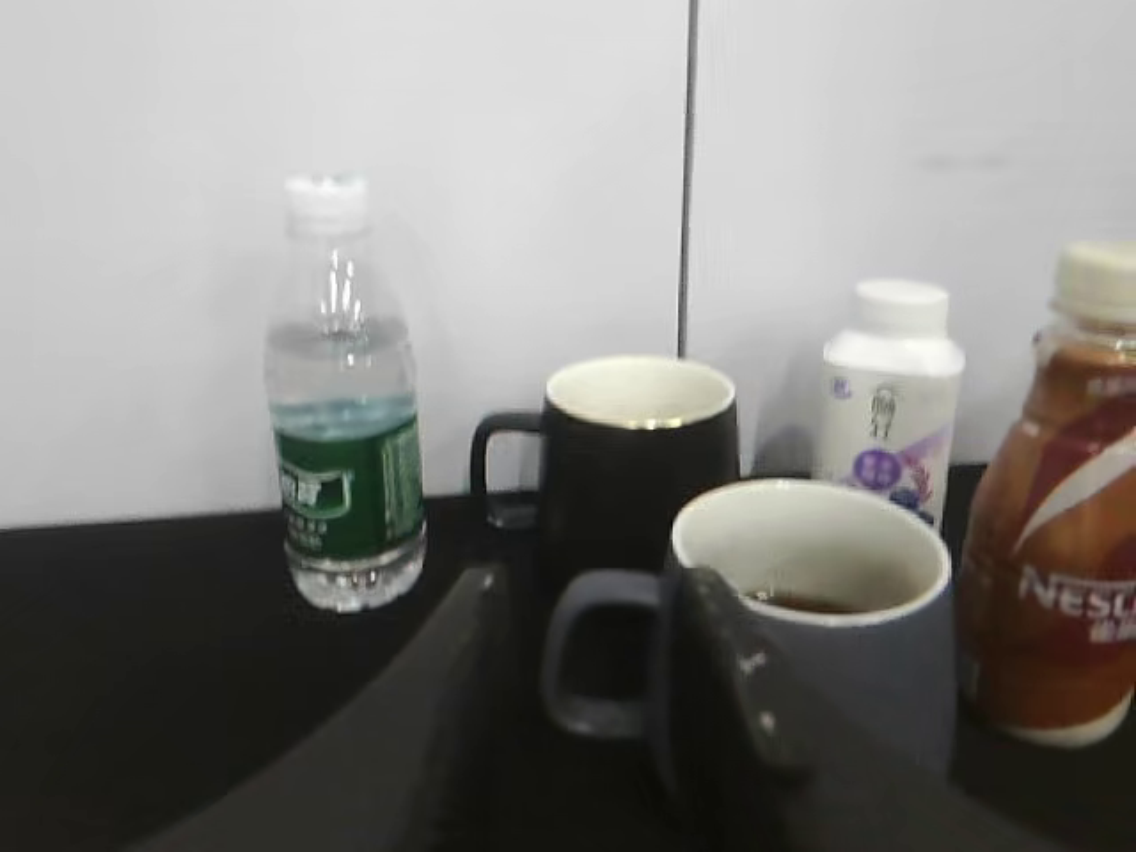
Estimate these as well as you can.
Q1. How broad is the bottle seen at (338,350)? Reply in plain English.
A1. My estimate is 5.7 centimeters.

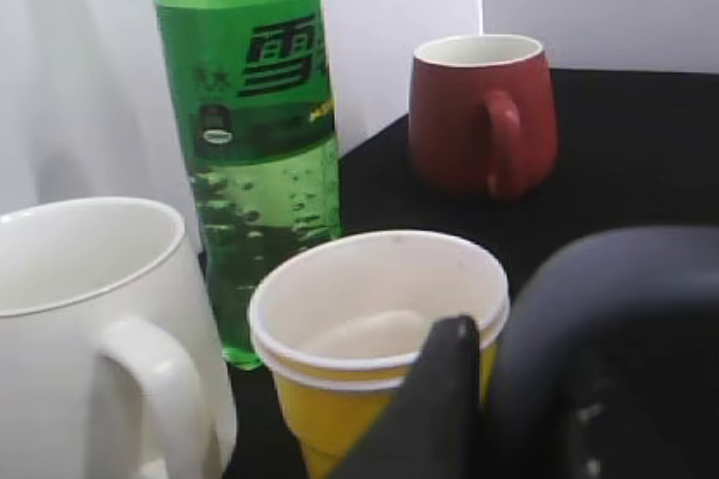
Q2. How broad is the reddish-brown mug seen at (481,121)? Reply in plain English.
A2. My estimate is 8.6 centimeters.

